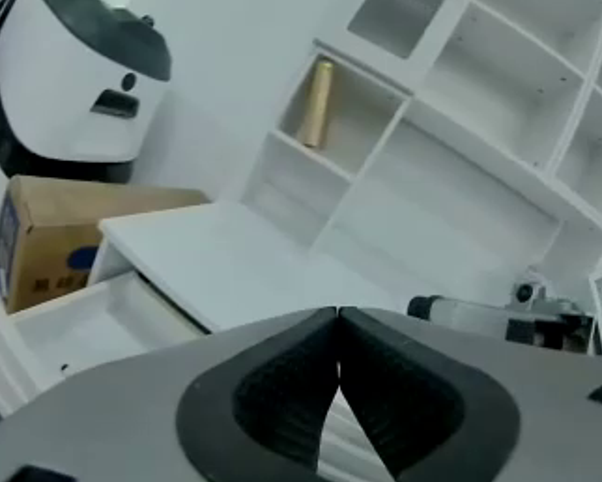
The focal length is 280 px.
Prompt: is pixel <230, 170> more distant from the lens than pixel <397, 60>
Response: Yes

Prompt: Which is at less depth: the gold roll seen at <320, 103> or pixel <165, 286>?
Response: Pixel <165, 286>

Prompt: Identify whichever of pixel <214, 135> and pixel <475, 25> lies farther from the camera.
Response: Pixel <214, 135>

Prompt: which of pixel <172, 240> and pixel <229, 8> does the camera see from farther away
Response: Pixel <229, 8>

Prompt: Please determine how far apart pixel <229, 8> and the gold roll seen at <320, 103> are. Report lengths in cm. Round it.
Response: 73 cm

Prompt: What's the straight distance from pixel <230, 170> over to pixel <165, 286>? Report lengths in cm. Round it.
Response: 70 cm

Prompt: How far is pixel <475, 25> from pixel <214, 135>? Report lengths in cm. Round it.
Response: 98 cm

